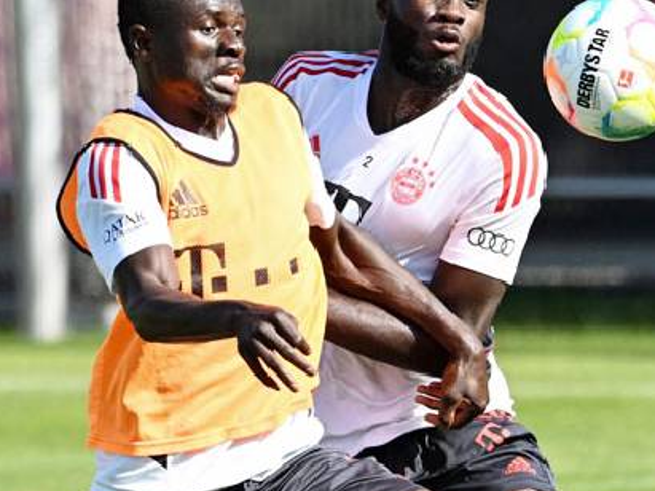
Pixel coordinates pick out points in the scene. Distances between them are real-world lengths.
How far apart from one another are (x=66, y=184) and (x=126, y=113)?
0.76 ft

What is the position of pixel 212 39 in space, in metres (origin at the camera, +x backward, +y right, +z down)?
(-11.52, -0.27, -0.49)

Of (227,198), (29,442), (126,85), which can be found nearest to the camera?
(227,198)

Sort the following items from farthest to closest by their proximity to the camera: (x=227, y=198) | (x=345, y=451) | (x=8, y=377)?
(x=8, y=377)
(x=345, y=451)
(x=227, y=198)

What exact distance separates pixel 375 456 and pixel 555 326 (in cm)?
2350

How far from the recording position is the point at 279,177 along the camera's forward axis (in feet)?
38.7

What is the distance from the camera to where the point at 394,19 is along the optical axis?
13.7 meters

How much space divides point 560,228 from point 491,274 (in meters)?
25.9

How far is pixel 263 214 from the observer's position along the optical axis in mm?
11571

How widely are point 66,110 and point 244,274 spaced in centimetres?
2661

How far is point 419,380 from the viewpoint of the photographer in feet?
44.9

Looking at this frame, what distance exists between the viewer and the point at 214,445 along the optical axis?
11400 millimetres

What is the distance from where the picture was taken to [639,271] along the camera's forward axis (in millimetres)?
39088

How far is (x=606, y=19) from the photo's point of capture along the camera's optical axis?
14.3 meters

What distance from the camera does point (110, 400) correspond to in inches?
452

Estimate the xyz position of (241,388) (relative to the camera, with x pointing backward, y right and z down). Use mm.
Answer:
(-11431, -203, 337)

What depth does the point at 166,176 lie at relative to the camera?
1126cm

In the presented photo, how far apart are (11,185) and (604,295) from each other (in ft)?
16.2

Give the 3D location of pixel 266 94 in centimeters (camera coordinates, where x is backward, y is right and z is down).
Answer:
(-1227, -15, -38)

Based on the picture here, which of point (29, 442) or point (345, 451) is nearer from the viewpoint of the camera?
point (345, 451)

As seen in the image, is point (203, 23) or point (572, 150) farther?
point (572, 150)

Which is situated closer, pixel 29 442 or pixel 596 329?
pixel 29 442

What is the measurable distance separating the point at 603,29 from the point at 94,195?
11.2 feet
